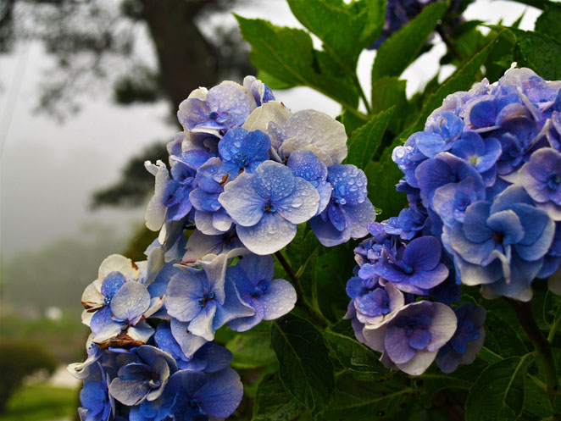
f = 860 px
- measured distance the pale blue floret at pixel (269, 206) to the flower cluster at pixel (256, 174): 0.016 meters
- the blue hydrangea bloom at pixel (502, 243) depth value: 0.359 meters
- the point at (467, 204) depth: 0.363 meters
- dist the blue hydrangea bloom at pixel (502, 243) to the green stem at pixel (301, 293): 0.124 meters
